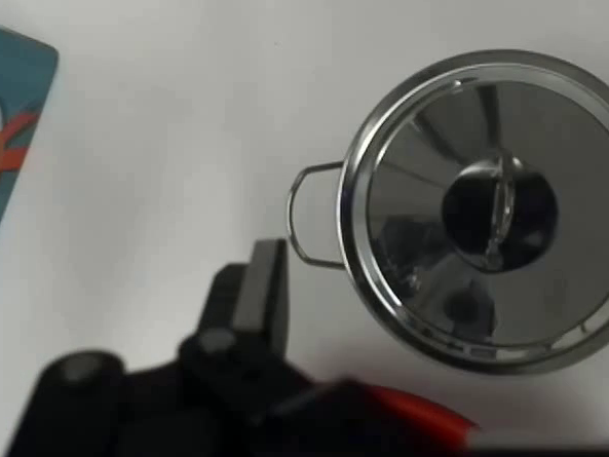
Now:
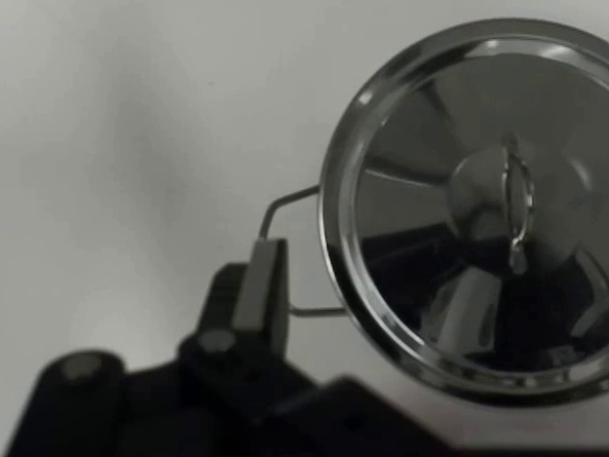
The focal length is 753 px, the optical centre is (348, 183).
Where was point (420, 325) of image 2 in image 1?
[404, 292]
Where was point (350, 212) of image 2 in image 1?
[364, 190]
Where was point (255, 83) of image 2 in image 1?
[309, 54]
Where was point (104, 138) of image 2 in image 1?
[176, 77]
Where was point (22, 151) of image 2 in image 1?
[108, 76]
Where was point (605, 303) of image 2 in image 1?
[545, 306]
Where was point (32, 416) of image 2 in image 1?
on the gripper
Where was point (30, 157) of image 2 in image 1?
[114, 83]
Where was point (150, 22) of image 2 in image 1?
out of view
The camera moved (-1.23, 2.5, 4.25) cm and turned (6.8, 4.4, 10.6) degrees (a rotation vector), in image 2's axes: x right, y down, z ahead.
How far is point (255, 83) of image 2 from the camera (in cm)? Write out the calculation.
In image 1: (309, 54)
Lens distortion: small
Corrected for the turn = (309, 54) rotated by (-6.8, -4.4, -10.6) degrees = (237, 158)
Parallax in y = 158 − 83 = 75 px
Pixels from centre = 158 − 183 = -25 px
Depth = (focal length × move down − pixels from centre × move ahead) ÷ parallax = (753 × 2.5 − (-25) × 4.25) ÷ 75 = (1882.5 − (-106.25)) ÷ 75 = 1988.75 ÷ 75 = 26.5 cm
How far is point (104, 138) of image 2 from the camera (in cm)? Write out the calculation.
In image 1: (176, 77)
Lens distortion: small
Corrected for the turn = (176, 77) rotated by (-6.8, -4.4, -10.6) degrees = (107, 204)
Parallax in y = 204 − 138 = 66 px
Pixels from centre = 204 − 183 = 21 px
Depth = (focal length × move down − pixels from centre × move ahead) ÷ parallax = (753 × 2.5 − 21 × 4.25) ÷ 66 = (1882.5 − 89.25) ÷ 66 = 1793.25 ÷ 66 = 27.2 cm
